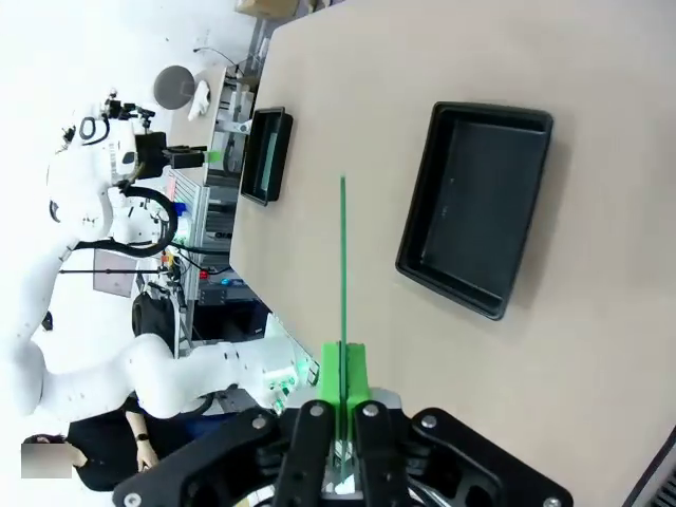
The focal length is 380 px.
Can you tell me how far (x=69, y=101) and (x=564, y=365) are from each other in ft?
10.959

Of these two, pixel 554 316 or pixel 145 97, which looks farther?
pixel 145 97

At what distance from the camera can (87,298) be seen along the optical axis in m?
2.573

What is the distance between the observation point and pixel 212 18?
2677mm

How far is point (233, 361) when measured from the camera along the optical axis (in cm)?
83.4

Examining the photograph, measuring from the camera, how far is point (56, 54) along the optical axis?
206.0 centimetres

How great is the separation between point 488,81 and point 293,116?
0.418 meters

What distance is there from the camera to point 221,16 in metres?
2.709

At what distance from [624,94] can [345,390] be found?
1.053ft

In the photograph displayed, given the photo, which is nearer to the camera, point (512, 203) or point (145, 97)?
point (512, 203)

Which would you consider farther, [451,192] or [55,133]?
[55,133]

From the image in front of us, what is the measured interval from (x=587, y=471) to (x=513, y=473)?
28.0cm

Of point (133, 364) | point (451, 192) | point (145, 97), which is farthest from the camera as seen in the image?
point (145, 97)

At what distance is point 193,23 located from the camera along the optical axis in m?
2.610

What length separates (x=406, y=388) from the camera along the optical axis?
0.436 meters

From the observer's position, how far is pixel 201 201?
5.682 ft

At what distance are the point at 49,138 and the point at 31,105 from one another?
0.345 m

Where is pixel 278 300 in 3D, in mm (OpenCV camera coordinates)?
(-110, 70, 704)

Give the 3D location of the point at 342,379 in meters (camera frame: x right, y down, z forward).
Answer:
(0.002, 0.039, 0.123)

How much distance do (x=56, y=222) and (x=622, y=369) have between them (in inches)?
32.80

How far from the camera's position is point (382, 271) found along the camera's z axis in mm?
477

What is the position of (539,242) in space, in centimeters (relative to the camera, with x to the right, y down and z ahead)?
(18.2, -1.9, 30.7)

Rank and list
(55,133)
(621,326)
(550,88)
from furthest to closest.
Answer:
(55,133) > (550,88) > (621,326)
